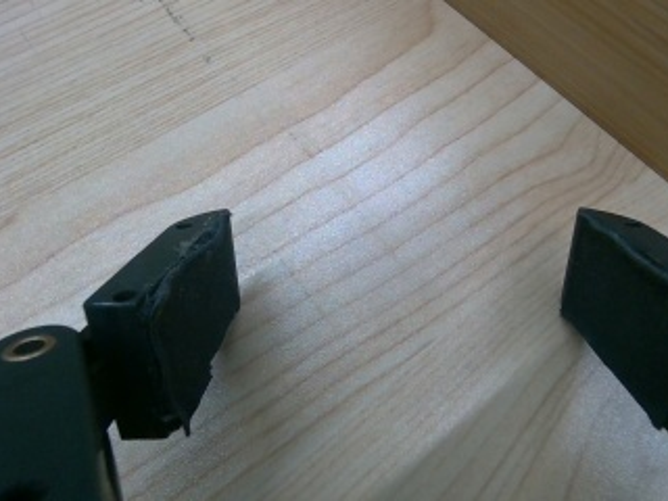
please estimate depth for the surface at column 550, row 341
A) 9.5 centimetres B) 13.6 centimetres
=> A) 9.5 centimetres
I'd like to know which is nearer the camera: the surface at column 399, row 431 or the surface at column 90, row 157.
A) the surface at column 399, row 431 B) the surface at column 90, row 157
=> A) the surface at column 399, row 431
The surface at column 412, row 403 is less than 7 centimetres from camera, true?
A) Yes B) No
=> B) No
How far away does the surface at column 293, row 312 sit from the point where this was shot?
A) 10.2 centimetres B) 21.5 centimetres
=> A) 10.2 centimetres
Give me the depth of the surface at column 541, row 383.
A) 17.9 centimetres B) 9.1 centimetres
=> B) 9.1 centimetres
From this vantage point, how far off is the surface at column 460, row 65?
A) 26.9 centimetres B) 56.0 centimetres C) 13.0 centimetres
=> C) 13.0 centimetres
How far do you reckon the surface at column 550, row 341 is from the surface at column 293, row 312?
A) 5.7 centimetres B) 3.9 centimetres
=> A) 5.7 centimetres
